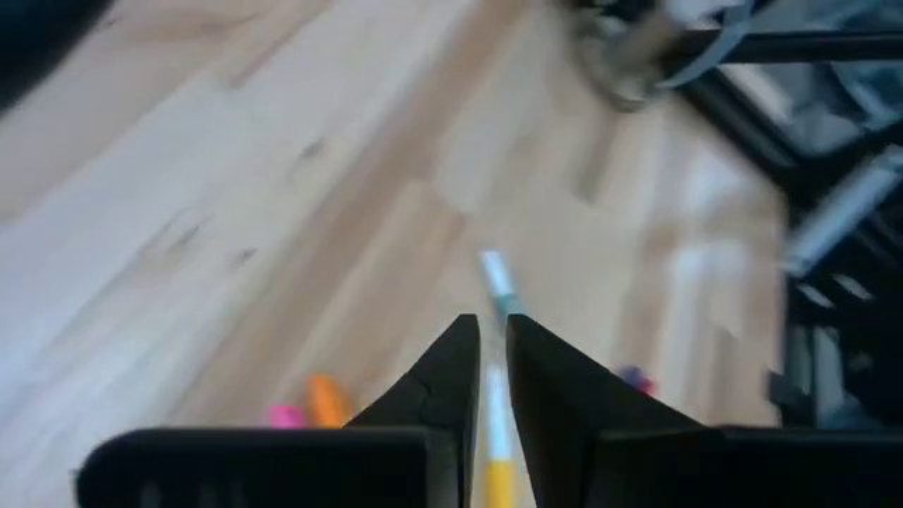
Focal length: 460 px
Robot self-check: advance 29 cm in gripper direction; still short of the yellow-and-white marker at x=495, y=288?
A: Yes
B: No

B

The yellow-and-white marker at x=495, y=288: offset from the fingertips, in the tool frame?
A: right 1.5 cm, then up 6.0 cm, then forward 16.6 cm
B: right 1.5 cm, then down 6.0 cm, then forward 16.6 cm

B

